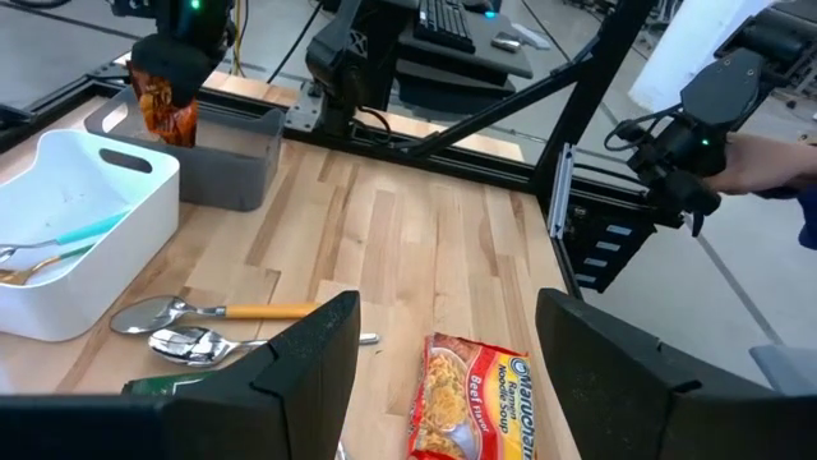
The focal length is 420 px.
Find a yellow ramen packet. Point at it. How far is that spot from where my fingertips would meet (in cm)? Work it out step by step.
Where the fingertips would meet: at (450, 306), depth ≈ 11.0 cm
Yellow ramen packet: at (472, 413), depth ≈ 34.7 cm
Ahead = object depth − fingertip depth = 34.7 − 11.0 = 23.7 cm
Right of the fingertips ≈ 4.1 cm
Down from the fingertips ≈ 13.2 cm
Total distance = √(ahead² + right² + down²) = √(23.7² + 4.1² + 13.2²) = 27.4 cm
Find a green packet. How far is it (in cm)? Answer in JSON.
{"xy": [157, 385], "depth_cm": 31.2}
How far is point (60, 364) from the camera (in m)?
0.335
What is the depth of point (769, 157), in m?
0.445
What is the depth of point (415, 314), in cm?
46.3
